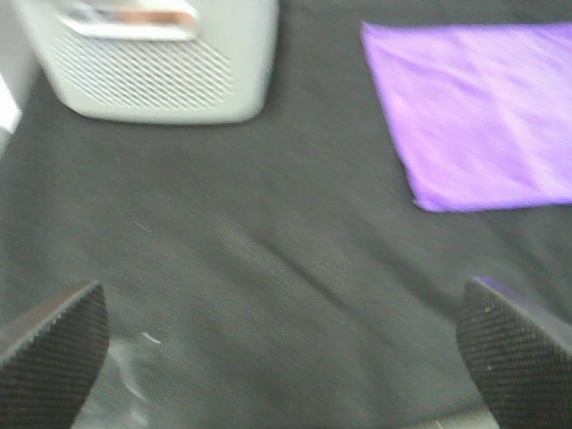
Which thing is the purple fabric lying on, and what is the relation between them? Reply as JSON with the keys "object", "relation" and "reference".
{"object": "purple fabric", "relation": "on", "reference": "dark surface"}
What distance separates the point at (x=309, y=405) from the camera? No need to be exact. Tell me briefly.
About 331 mm.
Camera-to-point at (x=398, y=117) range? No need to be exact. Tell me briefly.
Its depth is about 537 mm.
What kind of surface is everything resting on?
A dark grey or black cloth-like surface
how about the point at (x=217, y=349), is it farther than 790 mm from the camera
nope
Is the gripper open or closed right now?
Open, jaws wide apart
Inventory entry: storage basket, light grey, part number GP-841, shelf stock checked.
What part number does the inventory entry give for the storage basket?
The part number given for the storage basket is GP-841.
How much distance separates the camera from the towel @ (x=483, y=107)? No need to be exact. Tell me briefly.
Its depth is about 553 mm.
